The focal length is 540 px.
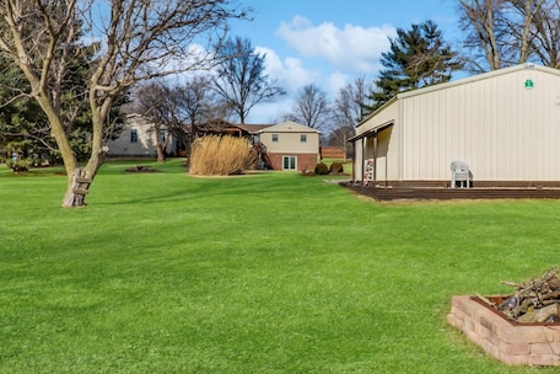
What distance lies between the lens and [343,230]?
918 cm

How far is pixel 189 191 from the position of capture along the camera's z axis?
61.9 ft

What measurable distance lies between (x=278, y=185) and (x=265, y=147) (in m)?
19.9

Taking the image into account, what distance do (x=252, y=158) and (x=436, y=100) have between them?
786 inches

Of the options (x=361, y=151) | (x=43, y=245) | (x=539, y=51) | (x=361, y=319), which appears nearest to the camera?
(x=361, y=319)

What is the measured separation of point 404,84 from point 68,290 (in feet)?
127

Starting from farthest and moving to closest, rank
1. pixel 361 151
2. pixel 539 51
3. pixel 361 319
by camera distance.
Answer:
pixel 539 51
pixel 361 151
pixel 361 319

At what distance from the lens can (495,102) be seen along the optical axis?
585 inches

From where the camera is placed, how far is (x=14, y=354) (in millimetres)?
3807

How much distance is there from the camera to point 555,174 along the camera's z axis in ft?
49.1

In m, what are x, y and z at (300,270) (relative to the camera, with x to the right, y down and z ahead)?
(0.24, 0.95, 6.13)

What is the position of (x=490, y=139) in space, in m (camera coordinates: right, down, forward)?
(5.97, -1.34, 14.91)

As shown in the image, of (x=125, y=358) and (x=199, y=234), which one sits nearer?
(x=125, y=358)

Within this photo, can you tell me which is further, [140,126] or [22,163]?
[140,126]

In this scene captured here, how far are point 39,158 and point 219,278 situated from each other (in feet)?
84.6

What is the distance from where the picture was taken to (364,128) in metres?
22.2

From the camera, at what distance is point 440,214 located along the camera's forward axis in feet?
36.8

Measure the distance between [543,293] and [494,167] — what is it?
12041 mm

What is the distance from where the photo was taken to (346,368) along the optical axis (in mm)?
3445

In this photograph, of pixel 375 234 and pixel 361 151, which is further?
pixel 361 151

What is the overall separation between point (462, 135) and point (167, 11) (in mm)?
8589

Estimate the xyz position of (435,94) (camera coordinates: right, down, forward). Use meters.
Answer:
(4.34, -2.59, 14.80)

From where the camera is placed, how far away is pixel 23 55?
13.0 metres
